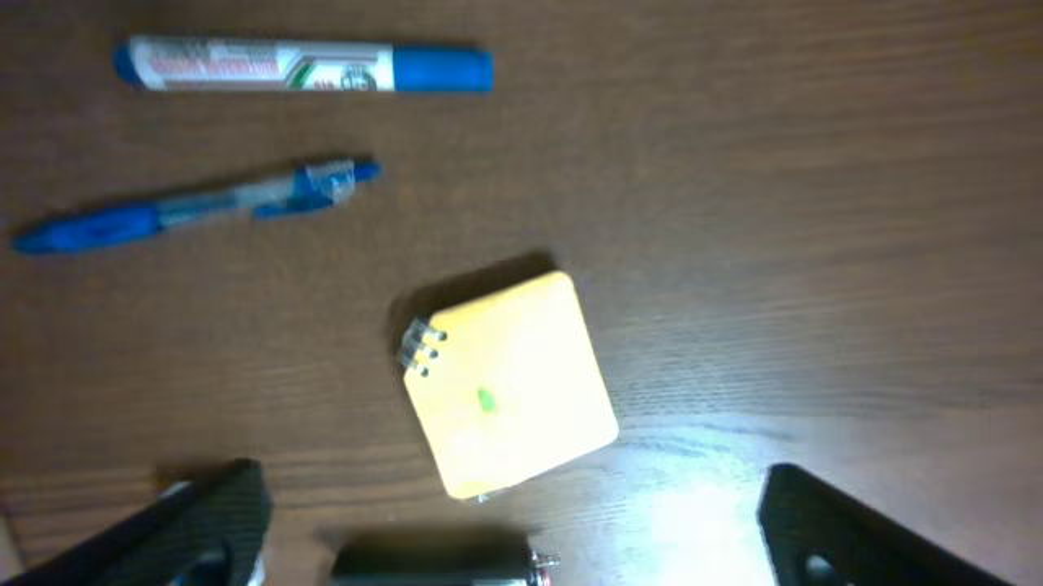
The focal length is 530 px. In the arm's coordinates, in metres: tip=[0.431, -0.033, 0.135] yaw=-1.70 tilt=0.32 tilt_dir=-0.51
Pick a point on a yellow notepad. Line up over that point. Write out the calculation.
Yellow notepad: pixel (506, 384)
Where the gripper would land: (480, 333)
Error right in the image ≈ 0.011 m
Error up in the image ≈ -0.023 m
Image right, in the arm's axes = (cos(yaw), sin(yaw)) = (cos(-1.70), sin(-1.70)) = (-0.129, -0.992)
Image up, in the arm's axes = (-sin(yaw), cos(yaw)) = (0.992, -0.129)
Move = error right × image right + error up × image up = 0.011 × (-0.129, -0.992) + (-0.023) × (0.992, -0.129) = (-0.024, -0.008) m
New position = tip + move = (0.431, -0.033) + (-0.024, -0.008) = (0.407, -0.041) m
Length of the move = √((-0.024)² + (-0.008)²) = 0.025 m
Lined up before moving (within 0.02 m)? 0.025 ≥ 0.02, so no
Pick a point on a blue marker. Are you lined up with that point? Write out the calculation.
Blue marker: pixel (165, 64)
Where the gripper would land: (480, 333)
Error right in the image ≈ -0.116 m
Error up in the image ≈ 0.104 m
Image right, in the arm's axes = (cos(yaw), sin(yaw)) = (cos(-1.70), sin(-1.70)) = (-0.129, -0.992)
Image up, in the arm's axes = (-sin(yaw), cos(yaw)) = (0.992, -0.129)
Move = error right × image right + error up × image up = -0.116 × (-0.129, -0.992) + 0.104 × (0.992, -0.129) = (0.118, 0.102) m
New position = tip + move = (0.431, -0.033) + (0.118, 0.102) = (0.549, 0.069) m
Length of the move = √(0.118² + 0.102²) = 0.156 m
Lined up (within 0.02 m)? 0.156 ≥ 0.02, so no
